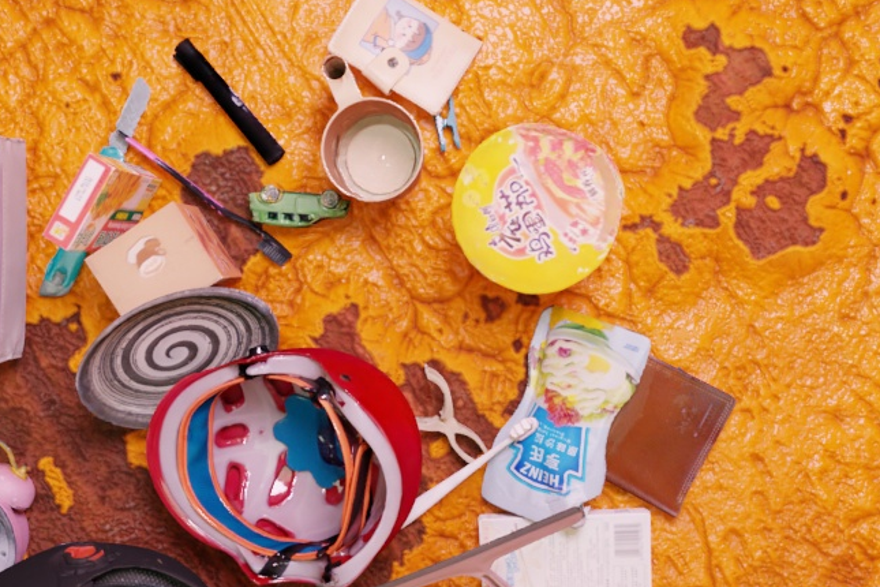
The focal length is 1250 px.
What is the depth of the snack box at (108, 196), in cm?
105.3
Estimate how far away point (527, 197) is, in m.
1.014
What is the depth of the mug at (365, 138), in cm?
106.6
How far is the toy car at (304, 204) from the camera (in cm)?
110.6
